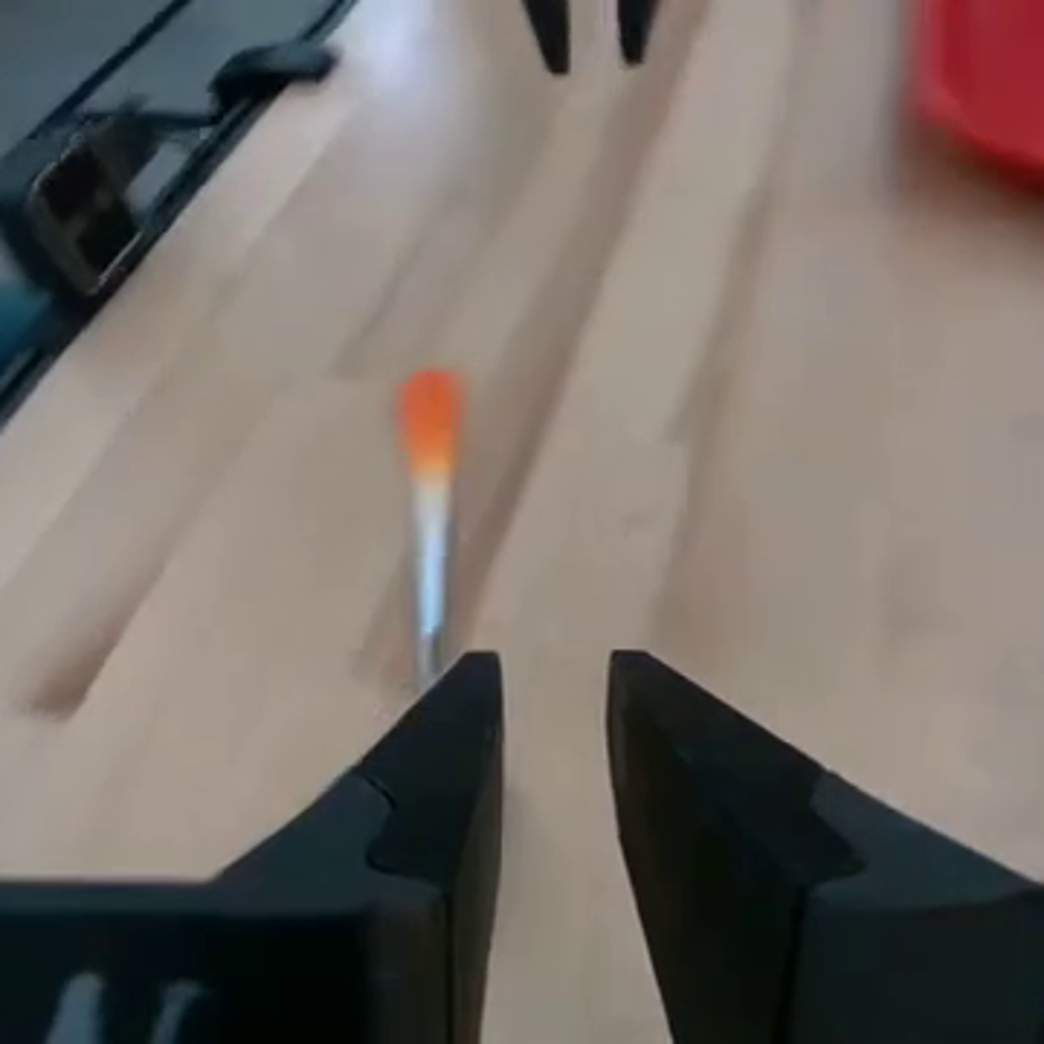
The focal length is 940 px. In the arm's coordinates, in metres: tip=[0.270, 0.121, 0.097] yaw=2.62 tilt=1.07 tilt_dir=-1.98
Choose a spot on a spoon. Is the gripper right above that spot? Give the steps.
Spoon: at (430, 494)
Going straight down, the gripper lands at: (615, 942)
Offset right in the picture ≈ -0.037 m
Offset up in the picture ≈ 0.119 m
Picture right, in the arm's axes = (cos(yaw), sin(yaw)) = (cos(2.62), sin(2.62)) = (-0.867, 0.498)
Picture up, in the arm's axes = (-sin(yaw), cos(yaw)) = (-0.498, -0.867)
Move = offset right × picture right + offset up × picture up = -0.037 × (-0.867, 0.498) + 0.119 × (-0.498, -0.867) = (-0.027, -0.122) m
New position = tip + move = (0.270, 0.121) + (-0.027, -0.122) = (0.243, -0.001) m
Distance to move = √((-0.027)² + (-0.122)²) = 0.125 m
Lined up (within 0.02 m)? 0.125 ≥ 0.02, so no
